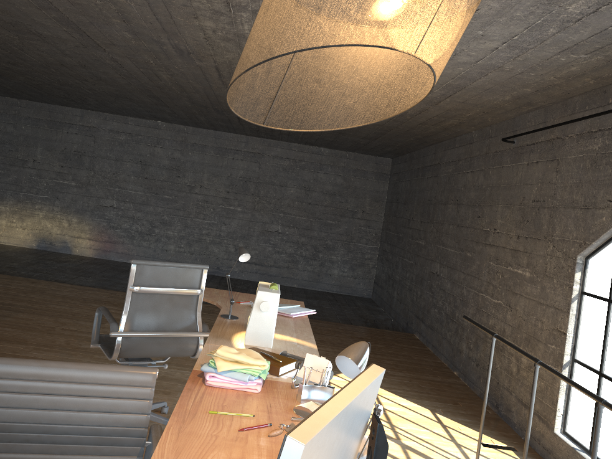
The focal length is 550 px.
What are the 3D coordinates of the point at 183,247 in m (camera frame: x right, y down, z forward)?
(-2.22, 0.32, 9.98)

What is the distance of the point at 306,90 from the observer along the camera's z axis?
123 cm

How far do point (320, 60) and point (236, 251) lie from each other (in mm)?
8960

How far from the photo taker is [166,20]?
3.56 meters

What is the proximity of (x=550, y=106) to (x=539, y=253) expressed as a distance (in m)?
1.17

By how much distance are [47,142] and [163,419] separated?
7.97 metres

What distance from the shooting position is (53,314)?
17.9 feet

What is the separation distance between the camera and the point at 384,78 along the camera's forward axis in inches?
47.3

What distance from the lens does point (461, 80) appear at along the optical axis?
3954 millimetres

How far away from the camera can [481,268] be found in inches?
209

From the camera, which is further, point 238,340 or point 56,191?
point 56,191

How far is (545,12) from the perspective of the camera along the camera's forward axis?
8.30 feet

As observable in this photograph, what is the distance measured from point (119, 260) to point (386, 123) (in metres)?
5.86

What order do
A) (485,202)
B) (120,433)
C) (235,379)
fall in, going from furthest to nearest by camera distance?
(485,202) → (235,379) → (120,433)

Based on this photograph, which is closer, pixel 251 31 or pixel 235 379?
pixel 251 31

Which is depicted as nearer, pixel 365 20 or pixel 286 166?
pixel 365 20

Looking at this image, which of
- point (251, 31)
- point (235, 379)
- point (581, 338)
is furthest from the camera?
point (581, 338)

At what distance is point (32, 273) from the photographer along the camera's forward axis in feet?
25.2

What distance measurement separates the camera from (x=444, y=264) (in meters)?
6.41

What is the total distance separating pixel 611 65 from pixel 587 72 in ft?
0.68

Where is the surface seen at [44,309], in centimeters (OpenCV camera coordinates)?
(-263, 79, 560)

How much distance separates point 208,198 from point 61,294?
157 inches

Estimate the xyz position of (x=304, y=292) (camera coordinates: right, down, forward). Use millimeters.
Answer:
(-23, 1088, 9728)
